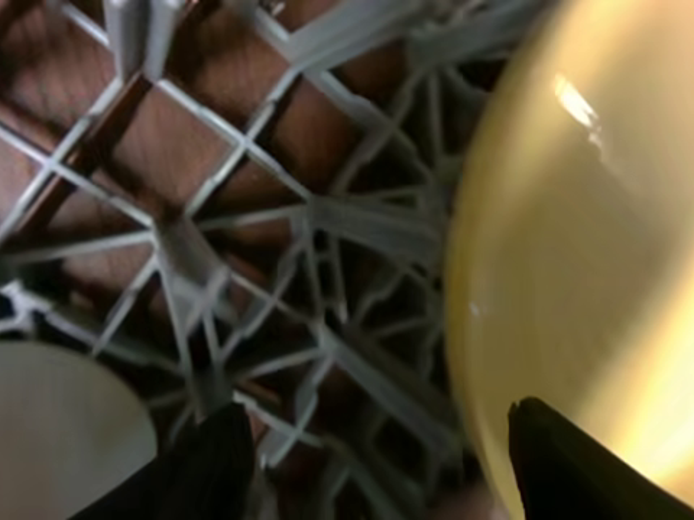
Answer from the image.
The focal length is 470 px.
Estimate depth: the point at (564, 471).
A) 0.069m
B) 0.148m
A
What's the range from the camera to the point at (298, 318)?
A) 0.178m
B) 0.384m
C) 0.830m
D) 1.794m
A
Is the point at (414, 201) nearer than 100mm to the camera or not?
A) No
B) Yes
A
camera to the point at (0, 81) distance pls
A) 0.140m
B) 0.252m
A
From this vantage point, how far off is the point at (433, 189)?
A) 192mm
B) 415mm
A
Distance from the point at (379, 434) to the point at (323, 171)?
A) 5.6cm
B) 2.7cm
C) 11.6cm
C
